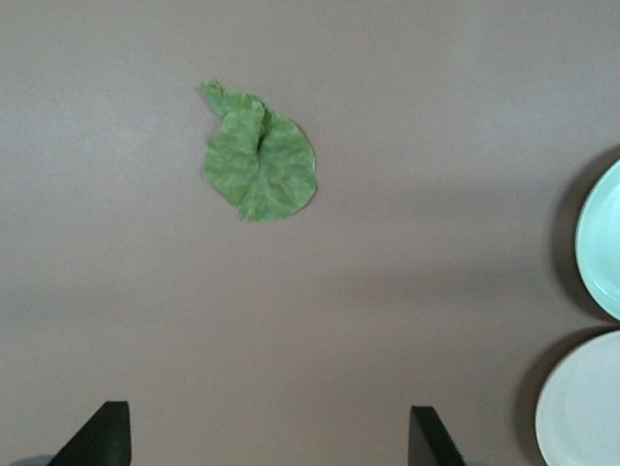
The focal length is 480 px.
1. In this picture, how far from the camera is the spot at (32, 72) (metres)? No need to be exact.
Approximately 0.46 m.
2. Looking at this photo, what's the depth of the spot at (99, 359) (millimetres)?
Approximately 503 mm.
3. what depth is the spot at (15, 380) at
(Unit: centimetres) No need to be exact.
Approximately 50 cm.
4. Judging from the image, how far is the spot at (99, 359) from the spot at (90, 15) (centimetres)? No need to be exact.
Approximately 35 cm.
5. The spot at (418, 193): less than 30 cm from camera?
No.
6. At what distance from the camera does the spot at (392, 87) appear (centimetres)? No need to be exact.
Approximately 47 cm.
